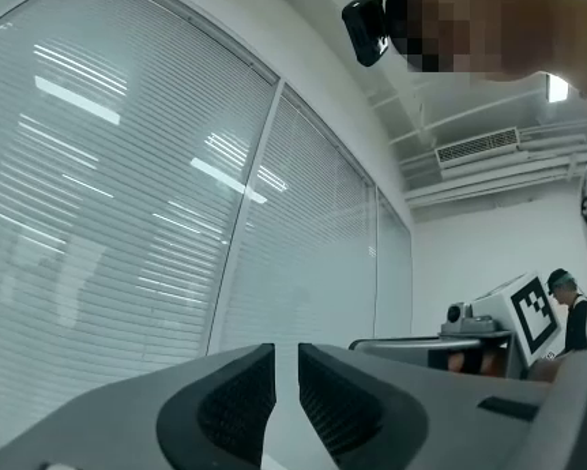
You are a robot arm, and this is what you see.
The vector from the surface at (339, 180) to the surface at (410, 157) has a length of 179 centimeters.
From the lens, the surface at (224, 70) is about 72 centimeters away.
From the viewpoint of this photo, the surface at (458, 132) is 193 centimeters away.
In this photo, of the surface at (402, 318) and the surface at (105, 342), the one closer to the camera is the surface at (105, 342).
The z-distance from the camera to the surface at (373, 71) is 171 centimeters.
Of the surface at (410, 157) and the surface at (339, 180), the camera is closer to the surface at (339, 180).
